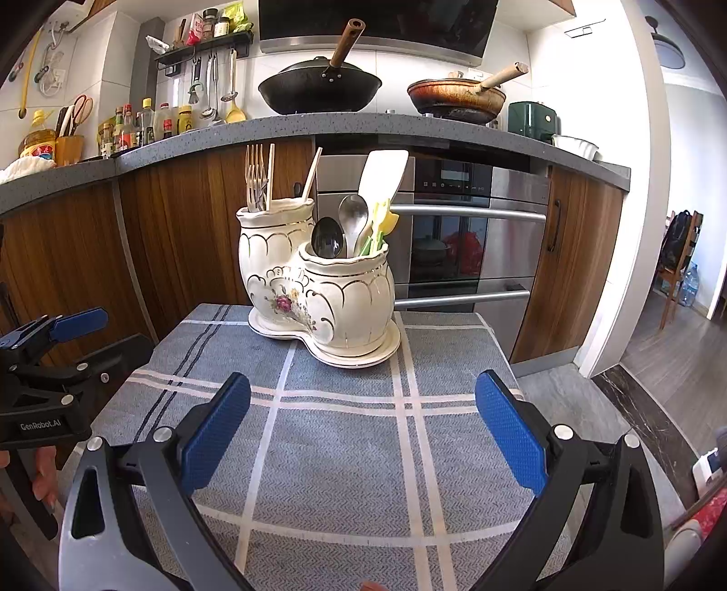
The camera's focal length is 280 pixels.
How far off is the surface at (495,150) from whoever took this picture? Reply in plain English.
From where the picture was taken, the surface at (495,150) is about 0.57 m away.
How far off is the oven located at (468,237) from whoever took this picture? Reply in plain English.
From where the picture was taken, the oven located at (468,237) is about 0.61 m away.
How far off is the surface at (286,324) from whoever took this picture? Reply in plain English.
From where the picture was taken, the surface at (286,324) is about 0.29 m away.
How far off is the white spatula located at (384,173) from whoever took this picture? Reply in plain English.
From where the picture was taken, the white spatula located at (384,173) is about 0.26 m away.
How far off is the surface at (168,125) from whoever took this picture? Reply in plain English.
From where the picture was taken, the surface at (168,125) is about 0.68 m away.
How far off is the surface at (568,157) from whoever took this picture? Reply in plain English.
From where the picture was taken, the surface at (568,157) is about 0.51 m away.
